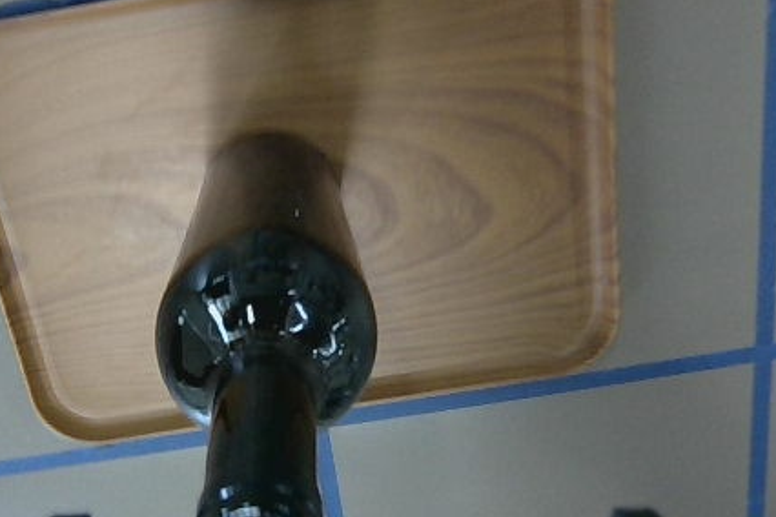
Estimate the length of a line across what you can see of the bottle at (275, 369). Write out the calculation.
Actual span ~ 6.3 cm
Edge pixels: (157, 337), (357, 392)
Span in the image = sqrt((357 - 157)**2 + (392 - 337)**2) = 207 px
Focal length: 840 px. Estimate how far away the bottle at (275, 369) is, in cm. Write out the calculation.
Depth = focal length * actual span / span in the image = 840 * 6.3 / 207 = 25.6 cm
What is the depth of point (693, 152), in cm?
41.4
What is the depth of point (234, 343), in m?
0.239
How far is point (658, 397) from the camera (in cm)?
46.3
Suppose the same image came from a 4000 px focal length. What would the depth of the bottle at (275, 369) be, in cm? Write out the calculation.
Depth = focal length * actual span / span in the image = 4000 * 6.3 / 207 = 121.7 cm
